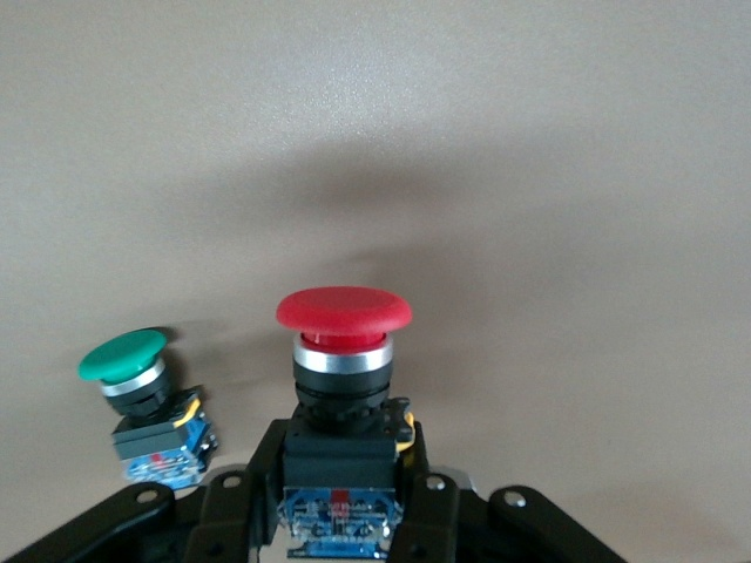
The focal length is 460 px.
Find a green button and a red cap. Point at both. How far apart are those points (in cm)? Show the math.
Green button: pixel (129, 354), depth ~ 20.6 cm
Red cap: pixel (340, 319), depth ~ 12.6 cm
Offset across the image ~ 10.6 cm
Depth offset = 20.6 - 12.6 = 8.0 cm
Distance = sqrt(offset across the image**2 + depth offset**2) = sqrt(10.6**2 + 8.0**2) = 13.3 cm
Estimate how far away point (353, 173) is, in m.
0.208
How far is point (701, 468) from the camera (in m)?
0.260
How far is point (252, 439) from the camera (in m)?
0.249
